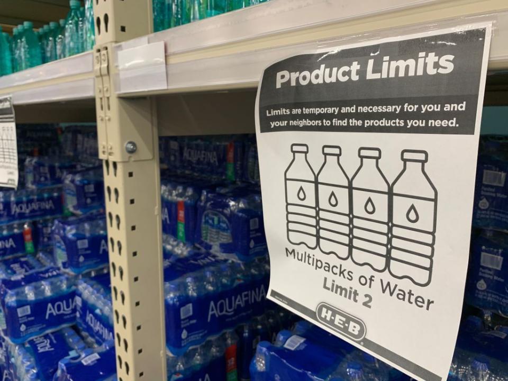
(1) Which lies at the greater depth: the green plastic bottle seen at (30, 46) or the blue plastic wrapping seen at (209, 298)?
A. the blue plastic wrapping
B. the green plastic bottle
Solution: B
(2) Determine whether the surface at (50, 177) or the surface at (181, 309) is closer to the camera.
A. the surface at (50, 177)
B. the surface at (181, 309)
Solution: B
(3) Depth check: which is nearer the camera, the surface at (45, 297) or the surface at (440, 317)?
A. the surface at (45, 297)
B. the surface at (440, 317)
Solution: B
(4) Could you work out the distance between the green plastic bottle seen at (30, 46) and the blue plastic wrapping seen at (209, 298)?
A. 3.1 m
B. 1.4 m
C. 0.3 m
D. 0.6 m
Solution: B
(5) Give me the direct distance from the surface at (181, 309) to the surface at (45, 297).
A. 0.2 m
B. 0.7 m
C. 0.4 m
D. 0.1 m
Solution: B
